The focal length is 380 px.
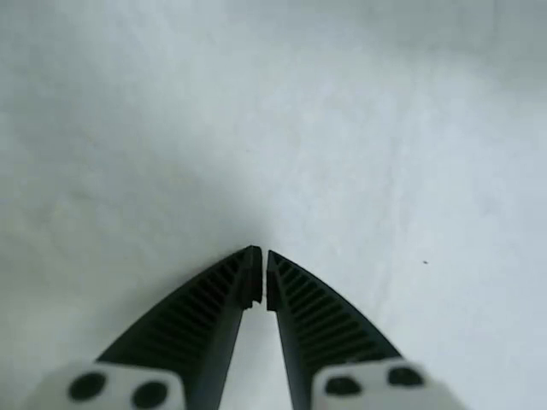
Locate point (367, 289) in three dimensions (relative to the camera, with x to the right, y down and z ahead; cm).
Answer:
(2.9, 2.8, 13.1)

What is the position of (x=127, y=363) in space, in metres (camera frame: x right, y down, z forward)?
(-0.032, 0.033, 0.080)

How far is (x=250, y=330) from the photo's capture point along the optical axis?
0.128 m

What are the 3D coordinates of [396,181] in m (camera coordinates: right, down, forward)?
(0.037, -0.008, 0.127)

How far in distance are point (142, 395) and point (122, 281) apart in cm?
5.7

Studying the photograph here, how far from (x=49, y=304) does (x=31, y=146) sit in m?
0.049

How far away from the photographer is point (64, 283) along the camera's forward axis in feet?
0.394

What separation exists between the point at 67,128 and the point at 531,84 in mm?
147

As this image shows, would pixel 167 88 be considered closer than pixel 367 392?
No

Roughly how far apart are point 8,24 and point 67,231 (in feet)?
0.202

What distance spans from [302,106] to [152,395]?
0.088m

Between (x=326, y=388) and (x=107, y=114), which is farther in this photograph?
(x=107, y=114)

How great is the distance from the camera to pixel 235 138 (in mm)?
120

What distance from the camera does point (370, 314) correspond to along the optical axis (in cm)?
13.2

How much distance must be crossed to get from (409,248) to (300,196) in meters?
0.042

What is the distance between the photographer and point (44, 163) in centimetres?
11.5

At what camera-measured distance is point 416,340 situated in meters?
0.135

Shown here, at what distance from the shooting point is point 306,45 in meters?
0.118

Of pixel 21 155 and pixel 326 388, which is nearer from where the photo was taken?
pixel 326 388

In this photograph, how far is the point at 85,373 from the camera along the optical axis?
7.4 centimetres

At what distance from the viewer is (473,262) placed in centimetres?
13.4
